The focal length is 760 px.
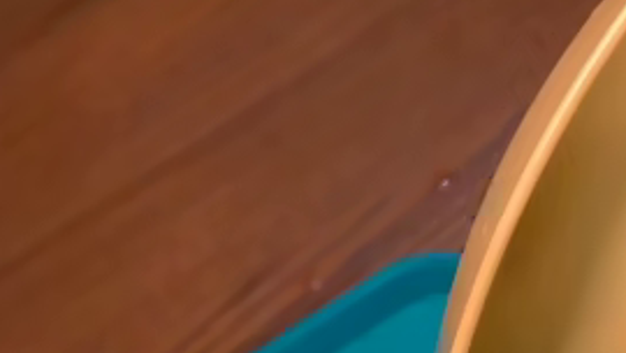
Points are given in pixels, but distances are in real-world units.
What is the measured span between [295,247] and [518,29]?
0.157 m

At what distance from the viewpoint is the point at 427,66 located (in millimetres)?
387

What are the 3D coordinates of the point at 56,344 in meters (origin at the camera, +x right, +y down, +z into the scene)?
(-0.128, 0.085, 0.410)

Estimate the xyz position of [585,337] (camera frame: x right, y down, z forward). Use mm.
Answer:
(35, 21, 94)

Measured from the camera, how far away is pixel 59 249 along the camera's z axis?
43.9 cm

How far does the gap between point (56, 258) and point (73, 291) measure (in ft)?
0.082

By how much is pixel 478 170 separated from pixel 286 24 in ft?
0.516

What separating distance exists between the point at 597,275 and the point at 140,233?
352 mm

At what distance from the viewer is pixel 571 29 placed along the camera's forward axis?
36.0 centimetres

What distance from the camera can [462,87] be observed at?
0.372 m

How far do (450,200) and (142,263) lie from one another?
6.56 inches

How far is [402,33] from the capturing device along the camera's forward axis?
0.404 metres

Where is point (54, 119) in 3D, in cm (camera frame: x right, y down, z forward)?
(-15.4, -3.5, 48.7)

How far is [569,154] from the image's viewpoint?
0.282 ft

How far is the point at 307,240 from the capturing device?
1.223ft

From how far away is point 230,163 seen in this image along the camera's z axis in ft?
1.360

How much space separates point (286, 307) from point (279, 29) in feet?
0.550

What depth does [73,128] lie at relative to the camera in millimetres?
477
